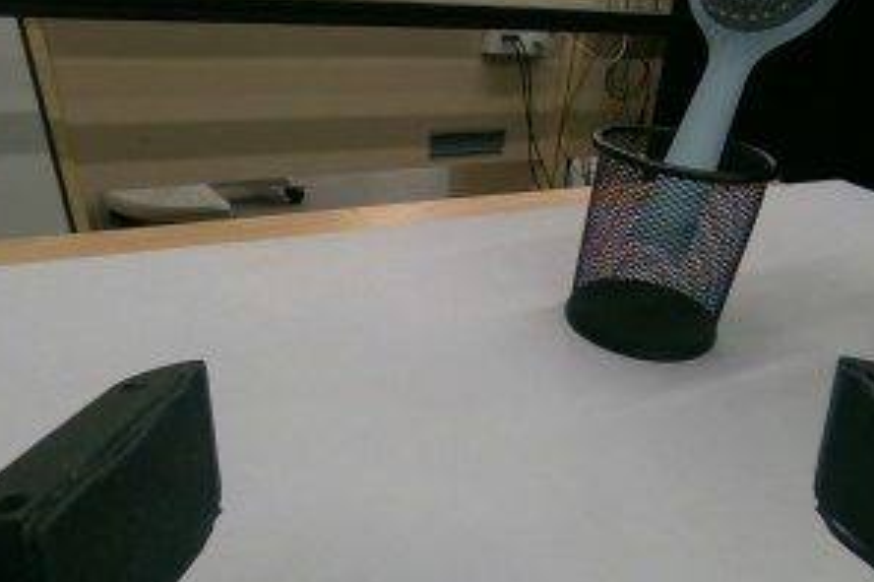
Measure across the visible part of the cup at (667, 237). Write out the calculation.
Real span ≈ 9.5 cm
Opposite edges: (642, 359), (682, 171)
Apparent span = √((682 - 642)² + (359 - 171)²) = 192 px
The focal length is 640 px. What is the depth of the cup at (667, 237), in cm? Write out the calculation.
Distance = focal length · real span / apparent span = 640 · 9.5 / 192 = 31.7 cm
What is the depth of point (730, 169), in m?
0.33
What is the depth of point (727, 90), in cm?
31.4
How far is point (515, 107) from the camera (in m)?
1.57
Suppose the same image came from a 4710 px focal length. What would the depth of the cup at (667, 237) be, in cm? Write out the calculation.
Distance = focal length · real span / apparent span = 4710 · 9.5 / 192 = 233.0 cm
